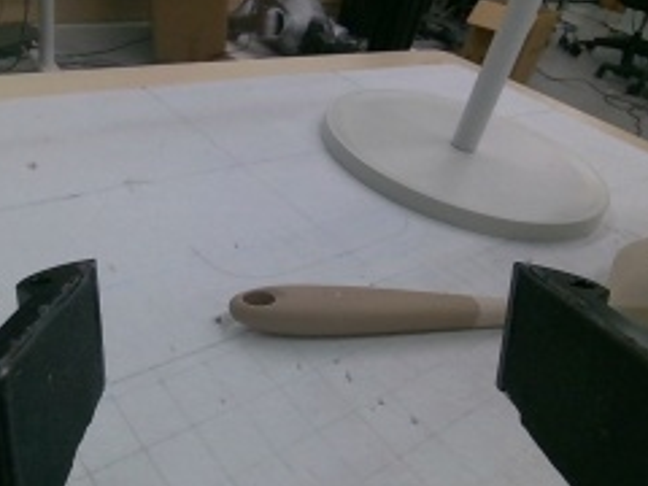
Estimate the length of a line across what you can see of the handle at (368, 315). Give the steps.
Physical span ≈ 1.9 cm
Opposite edges: (368, 290), (368, 333)
Span in pixels = 333 - 290 = 43 px
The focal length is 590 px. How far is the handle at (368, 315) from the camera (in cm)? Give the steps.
Distance from the camera = focal length * physical span / span in pixels = 590 * 1.9 / 43 = 26.1 cm
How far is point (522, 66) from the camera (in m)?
2.762
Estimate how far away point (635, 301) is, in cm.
29.4
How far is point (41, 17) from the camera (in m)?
1.882
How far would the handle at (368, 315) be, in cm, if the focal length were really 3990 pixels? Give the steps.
Distance from the camera = focal length * physical span / span in pixels = 3990 * 1.9 / 43 = 176.3 cm
